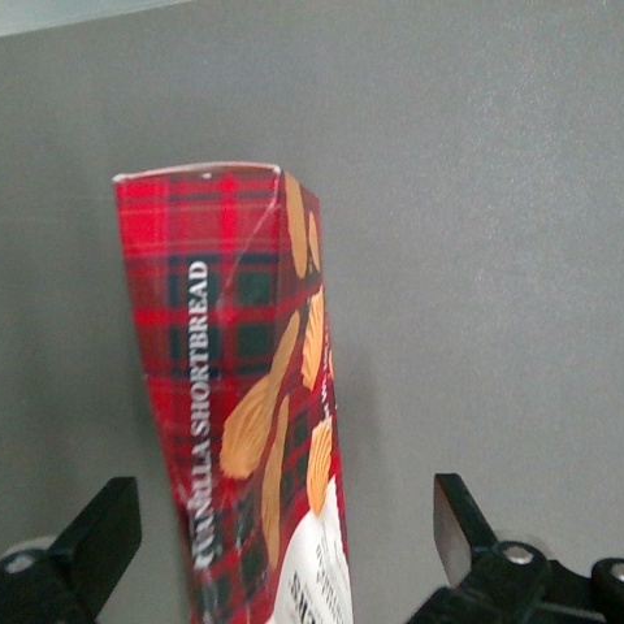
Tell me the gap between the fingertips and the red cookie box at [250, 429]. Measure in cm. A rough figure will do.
5 centimetres
